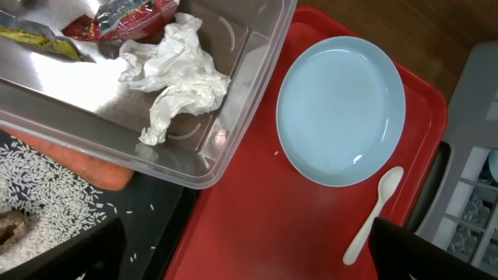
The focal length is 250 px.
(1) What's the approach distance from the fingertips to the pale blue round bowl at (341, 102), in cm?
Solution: 24.8
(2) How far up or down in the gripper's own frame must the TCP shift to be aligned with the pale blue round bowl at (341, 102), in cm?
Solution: 2.8 down
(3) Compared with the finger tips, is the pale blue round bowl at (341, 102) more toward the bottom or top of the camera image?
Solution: top
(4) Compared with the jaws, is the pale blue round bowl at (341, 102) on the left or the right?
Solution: right
